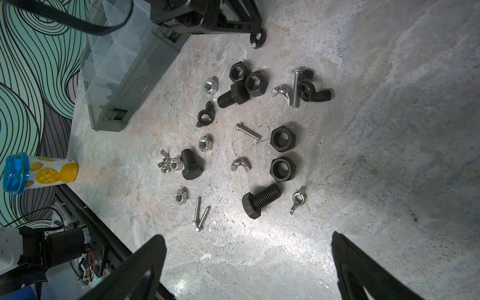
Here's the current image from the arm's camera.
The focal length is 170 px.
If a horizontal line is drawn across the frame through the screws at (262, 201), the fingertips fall below it.
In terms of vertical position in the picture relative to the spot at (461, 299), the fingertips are further up.
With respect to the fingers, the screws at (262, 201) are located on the right.
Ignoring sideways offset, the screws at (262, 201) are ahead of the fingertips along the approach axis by 3 inches.
